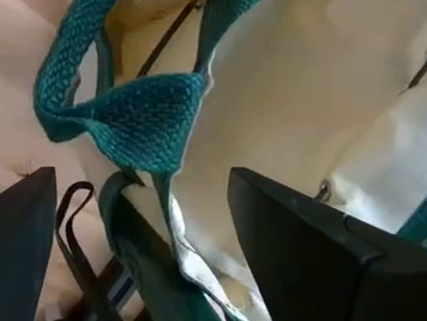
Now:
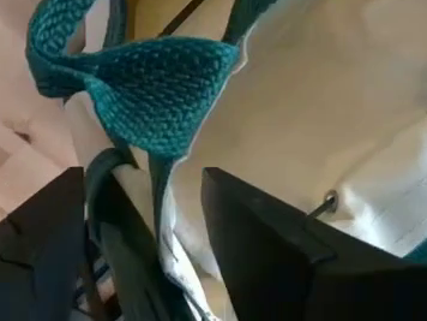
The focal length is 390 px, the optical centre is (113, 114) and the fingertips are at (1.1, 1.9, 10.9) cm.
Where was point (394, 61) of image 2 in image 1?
[361, 53]
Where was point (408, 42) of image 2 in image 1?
[370, 38]
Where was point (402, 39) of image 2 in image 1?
[364, 36]
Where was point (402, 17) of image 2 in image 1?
[360, 16]
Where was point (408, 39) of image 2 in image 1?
[369, 35]
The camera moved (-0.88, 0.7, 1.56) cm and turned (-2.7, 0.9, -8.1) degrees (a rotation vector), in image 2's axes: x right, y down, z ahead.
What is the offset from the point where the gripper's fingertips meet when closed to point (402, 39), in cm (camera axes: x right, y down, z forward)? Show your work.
In image 1: (364, 36)
Lens distortion: small
With the camera's turn undone = (364, 36) rotated by (2.7, -0.9, 8.1) degrees = (367, 53)
Shift in x = 367 - 402 = -35 px
Pixels from centre = 367 - 113 = 254 px
Depth = (focal length * move right - pixels from centre * move ahead) / shift = (390 * (-0.88) - 254 * 1.56) / (-35) = (-343.2 - 396.24) / (-35) = -739.44 / (-35) = 21.1 cm
Right of the camera ≈ 15.8 cm
Down from the camera ≈ -4.1 cm
Offset = (right, down, depth) - fingertips = (15.8, -4.1, 21.1) - (1.1, 1.9, 10.9) = (14.7, -6.0, 10.2) cm
Between the fingers? no
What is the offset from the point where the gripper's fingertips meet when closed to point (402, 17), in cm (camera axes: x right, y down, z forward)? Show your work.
In image 1: (360, 16)
Lens distortion: small
With the camera's turn undone = (360, 16) rotated by (2.7, -0.9, 8.1) degrees = (367, 33)
Shift in x = 367 - 402 = -35 px
Pixels from centre = 367 - 113 = 254 px
Depth = (focal length * move right - pixels from centre * move ahead) / shift = (390 * (-0.88) - 254 * 1.56) / (-35) = (-343.2 - 396.24) / (-35) = -739.44 / (-35) = 21.1 cm
Right of the camera ≈ 15.8 cm
Down from the camera ≈ -5.3 cm
Offset = (right, down, depth) - fingertips = (15.8, -5.3, 21.1) - (1.1, 1.9, 10.9) = (14.7, -7.2, 10.2) cm
Between the fingers? no
